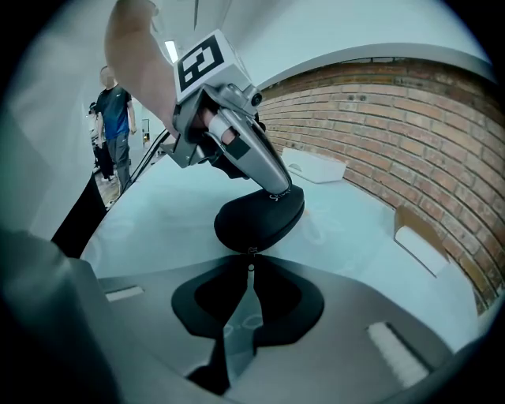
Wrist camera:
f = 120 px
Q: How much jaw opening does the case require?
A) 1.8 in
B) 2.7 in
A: B) 2.7 in
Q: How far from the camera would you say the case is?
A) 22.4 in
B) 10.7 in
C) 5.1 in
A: C) 5.1 in
